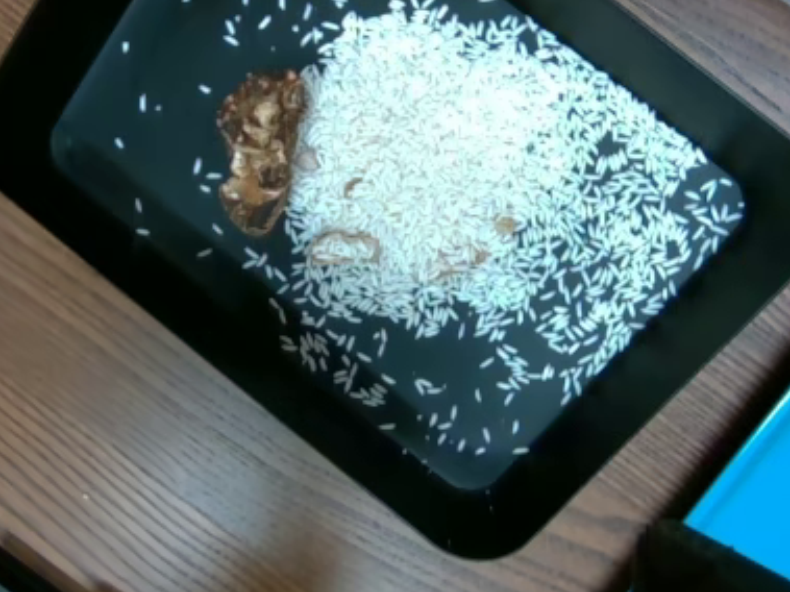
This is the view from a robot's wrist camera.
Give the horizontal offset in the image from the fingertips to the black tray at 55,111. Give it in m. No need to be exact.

0.11 meters to the left.

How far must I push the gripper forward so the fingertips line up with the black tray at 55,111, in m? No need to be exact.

0.23 meters.

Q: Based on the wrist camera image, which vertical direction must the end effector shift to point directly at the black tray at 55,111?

Up.

